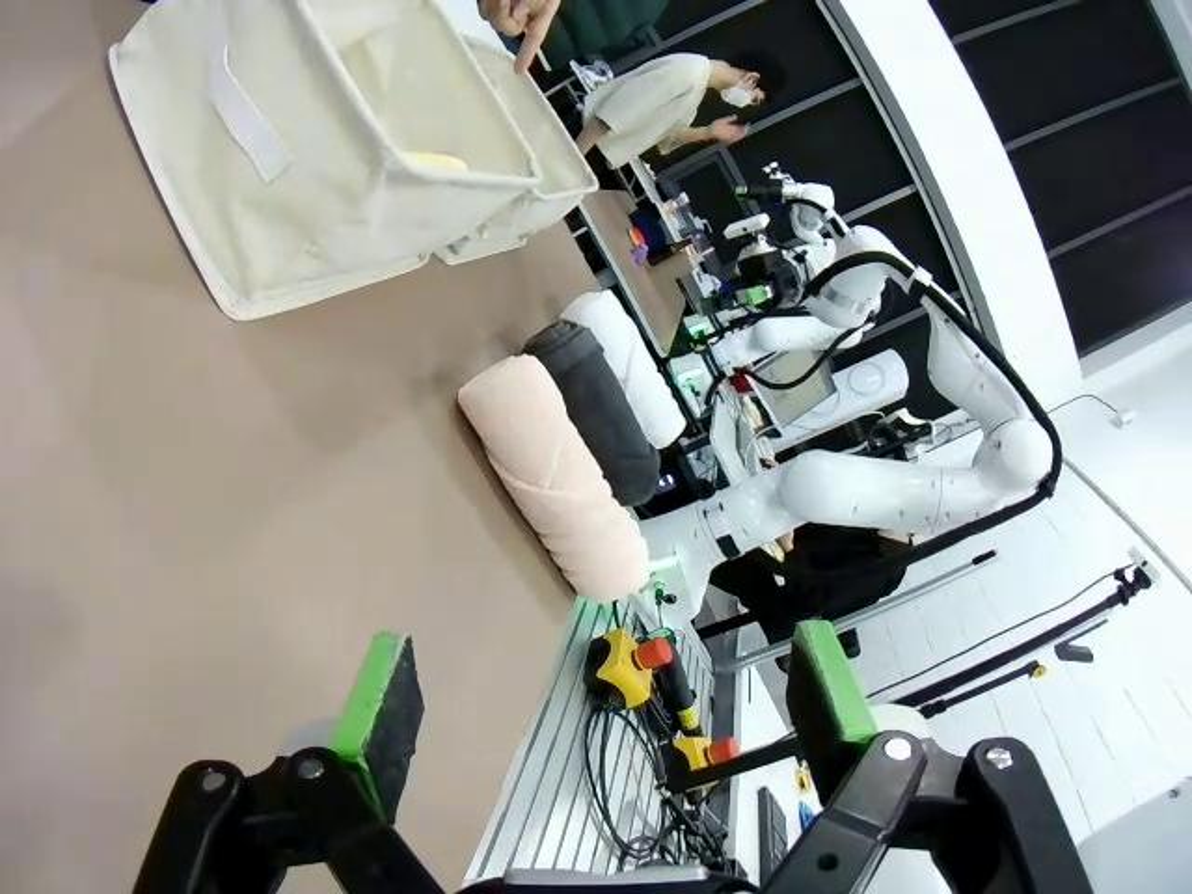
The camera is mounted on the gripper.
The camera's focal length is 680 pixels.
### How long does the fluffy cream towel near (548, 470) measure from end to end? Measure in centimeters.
21.8

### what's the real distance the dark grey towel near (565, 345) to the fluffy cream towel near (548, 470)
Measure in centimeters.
18.3

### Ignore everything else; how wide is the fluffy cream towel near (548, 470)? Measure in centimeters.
7.3

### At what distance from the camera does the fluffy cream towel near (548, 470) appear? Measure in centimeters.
51.9

